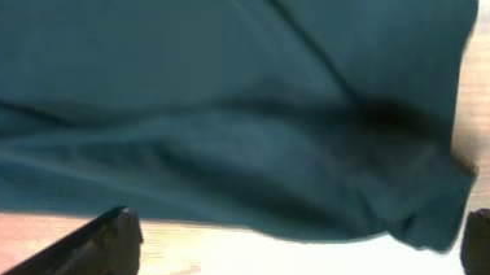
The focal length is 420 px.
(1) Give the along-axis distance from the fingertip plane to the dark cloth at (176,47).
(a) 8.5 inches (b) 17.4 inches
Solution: a
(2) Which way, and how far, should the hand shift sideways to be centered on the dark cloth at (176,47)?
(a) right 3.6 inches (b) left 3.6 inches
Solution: b
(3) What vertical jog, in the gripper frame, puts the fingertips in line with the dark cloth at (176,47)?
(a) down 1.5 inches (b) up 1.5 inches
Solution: a
